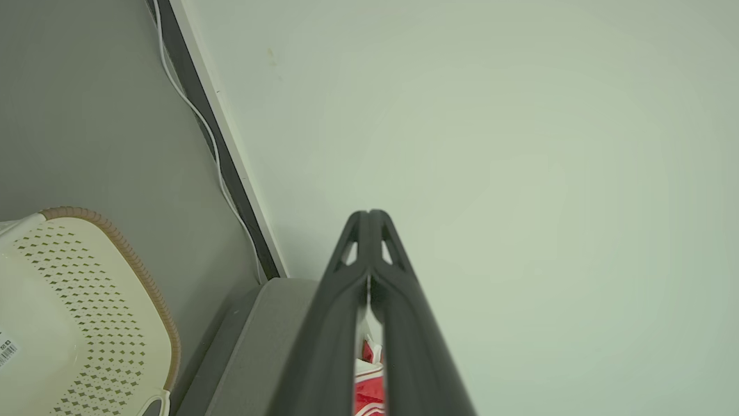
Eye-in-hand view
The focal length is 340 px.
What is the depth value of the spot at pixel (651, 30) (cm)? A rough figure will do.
Roughly 46 cm.
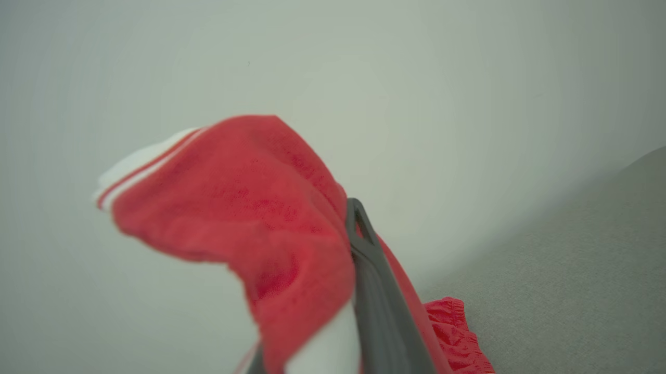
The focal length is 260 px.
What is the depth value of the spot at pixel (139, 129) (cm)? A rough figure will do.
Roughly 40 cm.
